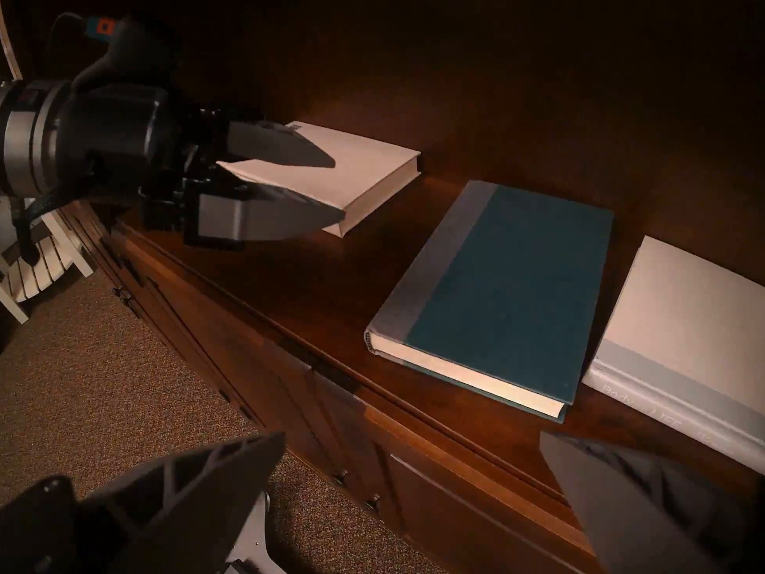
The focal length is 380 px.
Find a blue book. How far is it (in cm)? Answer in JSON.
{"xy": [489, 312], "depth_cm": 29.9}
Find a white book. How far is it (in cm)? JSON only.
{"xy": [371, 170], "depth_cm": 44.2}
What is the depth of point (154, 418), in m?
1.147
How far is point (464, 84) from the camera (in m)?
0.373
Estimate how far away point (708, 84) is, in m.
0.246
